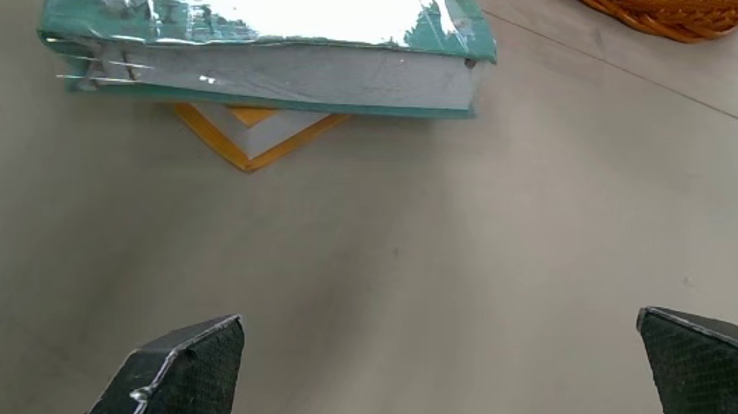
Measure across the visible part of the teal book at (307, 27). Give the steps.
Physical size ≈ 15.7 cm
Edge pixels: (41, 27), (488, 27)
Apparent size = 488 - 41 = 447 px
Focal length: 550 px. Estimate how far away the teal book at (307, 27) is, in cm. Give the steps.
Distance from the camera = focal length * physical size / apparent size = 550 * 15.7 / 447 = 19.3 cm
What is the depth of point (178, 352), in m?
0.075
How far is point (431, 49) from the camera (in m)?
0.201
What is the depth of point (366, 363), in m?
0.180
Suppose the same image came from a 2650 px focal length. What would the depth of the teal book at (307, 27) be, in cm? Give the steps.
Distance from the camera = focal length * physical size / apparent size = 2650 * 15.7 / 447 = 93.1 cm
